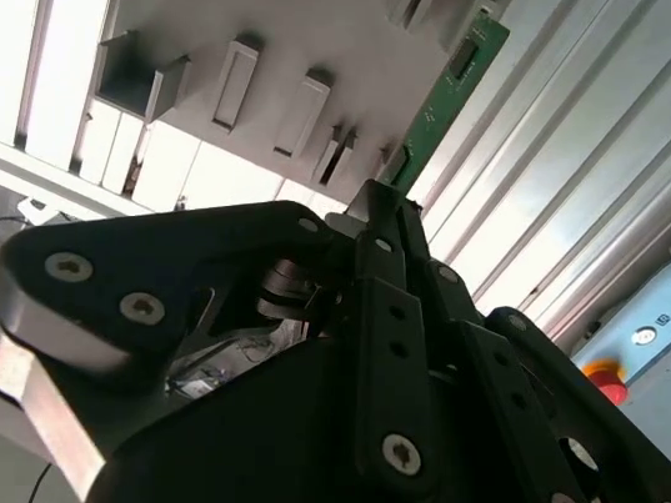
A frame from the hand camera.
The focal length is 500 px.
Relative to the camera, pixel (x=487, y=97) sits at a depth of 31.5 cm.
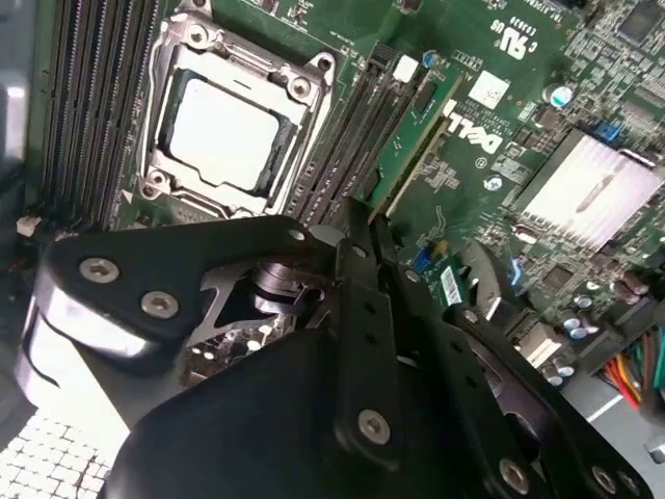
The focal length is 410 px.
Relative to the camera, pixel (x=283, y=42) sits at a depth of 17.0 cm.
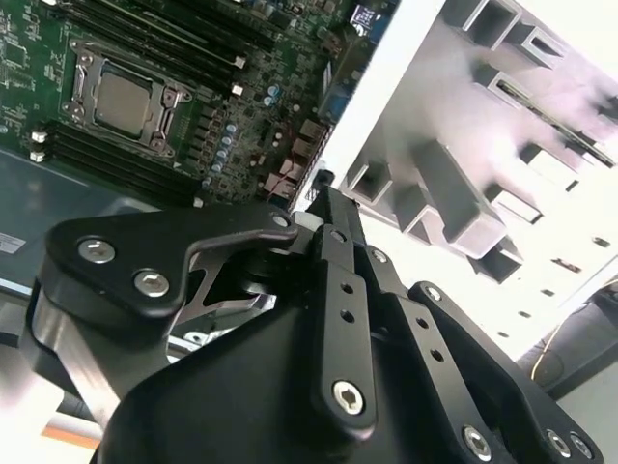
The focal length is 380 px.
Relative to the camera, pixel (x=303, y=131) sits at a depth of 32.2 cm.
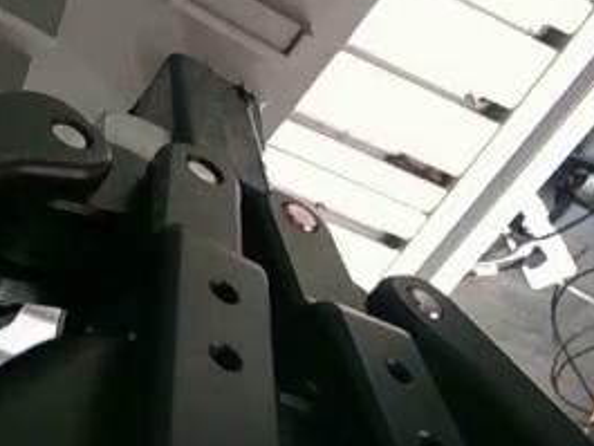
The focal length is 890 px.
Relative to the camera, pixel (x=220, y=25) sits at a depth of 34.6 cm.
